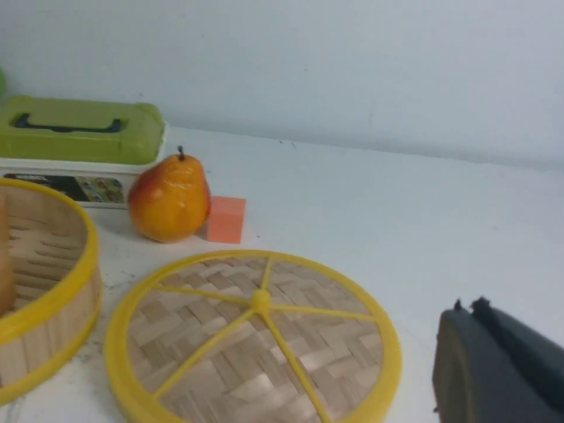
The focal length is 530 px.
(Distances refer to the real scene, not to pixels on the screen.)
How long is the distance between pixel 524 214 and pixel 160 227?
0.438 metres

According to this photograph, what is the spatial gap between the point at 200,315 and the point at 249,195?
260mm

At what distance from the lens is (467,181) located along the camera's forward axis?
0.728 meters

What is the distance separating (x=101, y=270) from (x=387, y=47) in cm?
49.7

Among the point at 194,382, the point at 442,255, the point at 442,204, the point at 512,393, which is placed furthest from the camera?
the point at 442,204

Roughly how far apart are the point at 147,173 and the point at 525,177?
52.8 cm

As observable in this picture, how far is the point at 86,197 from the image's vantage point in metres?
0.565

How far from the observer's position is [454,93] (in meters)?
0.776

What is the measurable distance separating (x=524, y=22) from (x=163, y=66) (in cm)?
50.0

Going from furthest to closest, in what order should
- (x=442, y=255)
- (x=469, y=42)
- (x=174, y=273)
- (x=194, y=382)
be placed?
(x=469, y=42) → (x=442, y=255) → (x=174, y=273) → (x=194, y=382)

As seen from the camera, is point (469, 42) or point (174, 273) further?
point (469, 42)

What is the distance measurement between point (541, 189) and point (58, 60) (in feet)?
2.324

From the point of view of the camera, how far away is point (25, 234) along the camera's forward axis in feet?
1.562

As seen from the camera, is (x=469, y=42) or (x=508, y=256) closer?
(x=508, y=256)

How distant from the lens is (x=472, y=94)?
2.543 ft

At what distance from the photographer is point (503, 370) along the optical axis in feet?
0.286

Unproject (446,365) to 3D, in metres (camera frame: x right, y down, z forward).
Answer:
(0.028, 0.027, 0.093)

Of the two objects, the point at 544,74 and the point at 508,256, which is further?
the point at 544,74

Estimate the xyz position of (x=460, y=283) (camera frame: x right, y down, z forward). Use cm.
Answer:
(17.2, 6.9, 51.9)

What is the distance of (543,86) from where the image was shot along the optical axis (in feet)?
2.513

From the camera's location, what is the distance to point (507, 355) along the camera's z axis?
90 millimetres

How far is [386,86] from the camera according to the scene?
2.546ft

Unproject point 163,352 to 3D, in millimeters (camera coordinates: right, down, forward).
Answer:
(-83, 99, 371)
